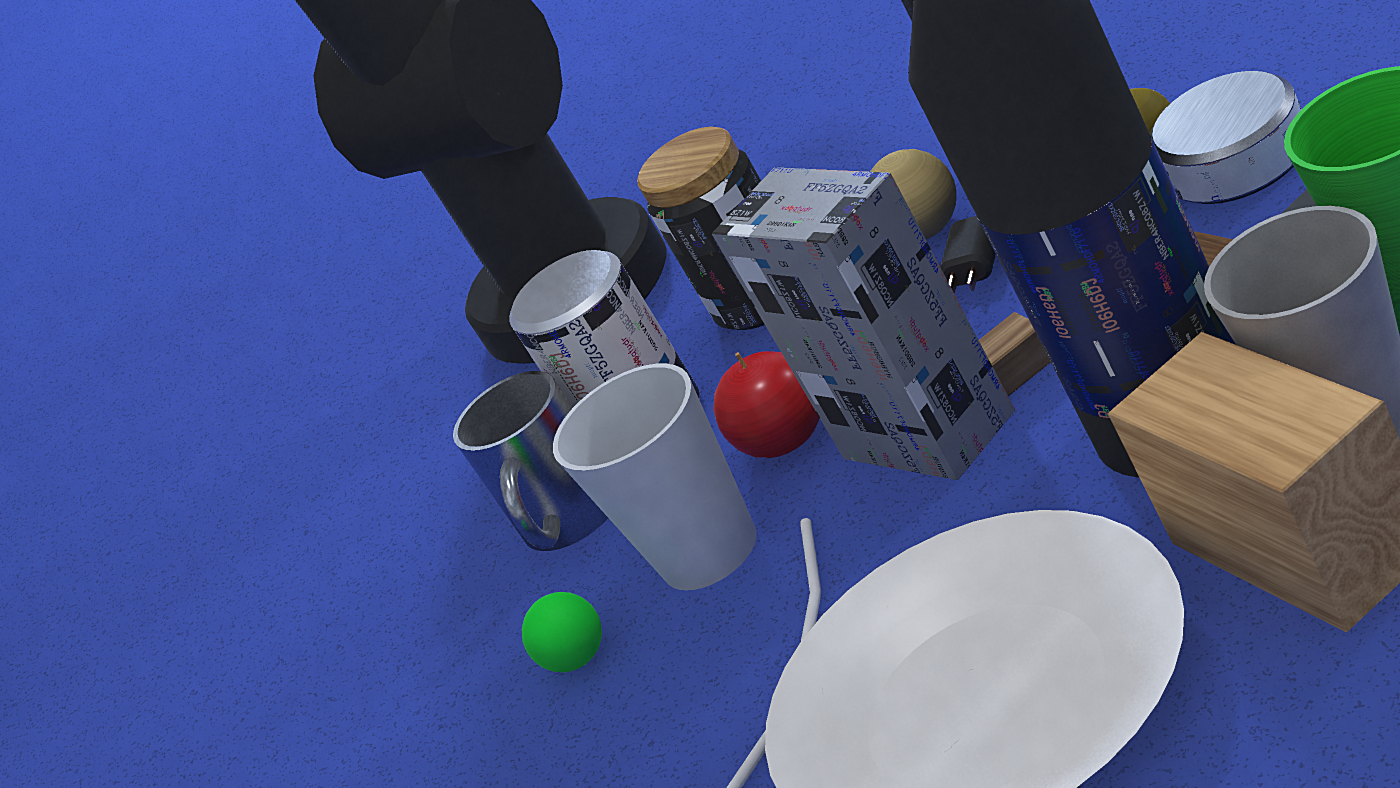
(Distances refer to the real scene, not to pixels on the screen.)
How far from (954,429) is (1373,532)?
26.8cm

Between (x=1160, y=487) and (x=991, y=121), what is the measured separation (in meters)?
0.184

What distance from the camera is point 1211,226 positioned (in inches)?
48.81

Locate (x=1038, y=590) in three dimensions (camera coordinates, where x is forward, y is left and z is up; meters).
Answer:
(1.064, -0.161, -0.093)

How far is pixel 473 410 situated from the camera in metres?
1.312

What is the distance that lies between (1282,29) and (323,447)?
0.690 m

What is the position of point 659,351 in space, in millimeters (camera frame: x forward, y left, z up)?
(1317, 24, 25)

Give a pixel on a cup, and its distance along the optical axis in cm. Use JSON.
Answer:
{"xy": [661, 478], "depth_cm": 115.6}

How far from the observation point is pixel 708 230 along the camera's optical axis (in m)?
1.343

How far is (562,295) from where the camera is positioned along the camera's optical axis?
1.298m

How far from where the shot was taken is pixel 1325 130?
3.548ft

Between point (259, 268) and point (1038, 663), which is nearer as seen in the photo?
point (1038, 663)

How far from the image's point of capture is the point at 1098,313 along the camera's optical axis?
1.040m

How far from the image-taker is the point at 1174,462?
0.986 meters

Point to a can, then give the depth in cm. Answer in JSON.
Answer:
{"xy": [1227, 136], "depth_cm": 123.5}

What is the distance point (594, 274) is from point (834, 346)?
7.87 inches

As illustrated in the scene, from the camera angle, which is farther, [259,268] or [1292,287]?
[259,268]

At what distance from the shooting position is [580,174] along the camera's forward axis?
1.688 meters

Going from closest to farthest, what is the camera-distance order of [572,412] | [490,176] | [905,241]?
[905,241] < [572,412] < [490,176]
